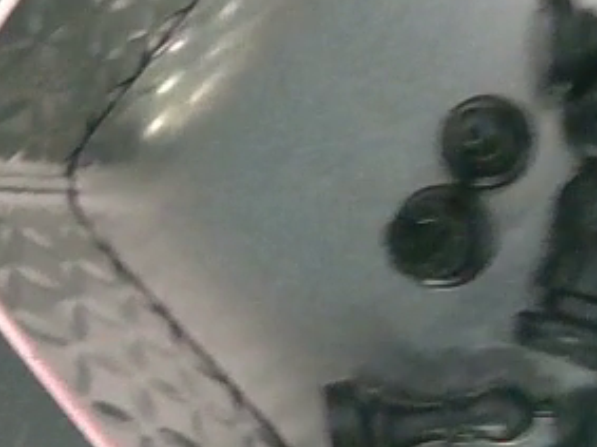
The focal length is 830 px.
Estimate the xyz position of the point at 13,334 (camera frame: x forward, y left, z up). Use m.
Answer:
(0.115, 0.040, -0.016)

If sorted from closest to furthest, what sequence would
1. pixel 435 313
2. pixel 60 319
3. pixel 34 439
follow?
pixel 60 319 → pixel 435 313 → pixel 34 439

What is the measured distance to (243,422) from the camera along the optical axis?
14.8cm

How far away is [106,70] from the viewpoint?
0.15 meters

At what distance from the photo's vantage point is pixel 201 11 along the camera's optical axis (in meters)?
0.16

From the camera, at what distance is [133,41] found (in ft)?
0.49

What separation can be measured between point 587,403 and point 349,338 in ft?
0.14

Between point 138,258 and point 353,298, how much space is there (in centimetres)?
4.4

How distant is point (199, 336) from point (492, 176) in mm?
63

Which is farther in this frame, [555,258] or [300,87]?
[300,87]

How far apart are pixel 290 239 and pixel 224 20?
1.73 inches

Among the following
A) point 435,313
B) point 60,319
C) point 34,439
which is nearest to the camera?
point 60,319

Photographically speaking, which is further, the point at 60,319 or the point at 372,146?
the point at 372,146

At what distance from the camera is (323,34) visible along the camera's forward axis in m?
0.15

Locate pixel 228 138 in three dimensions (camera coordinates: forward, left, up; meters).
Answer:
(0.159, 0.013, 0.016)

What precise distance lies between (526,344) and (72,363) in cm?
7.2

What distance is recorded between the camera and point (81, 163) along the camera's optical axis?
0.546ft

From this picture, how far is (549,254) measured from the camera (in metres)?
0.14

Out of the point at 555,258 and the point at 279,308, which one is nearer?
the point at 555,258

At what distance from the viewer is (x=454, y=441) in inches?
5.38

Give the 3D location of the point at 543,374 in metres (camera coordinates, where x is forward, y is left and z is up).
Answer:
(0.142, -0.042, -0.026)

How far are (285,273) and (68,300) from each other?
1.65 inches

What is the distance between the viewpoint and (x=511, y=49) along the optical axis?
5.64 inches
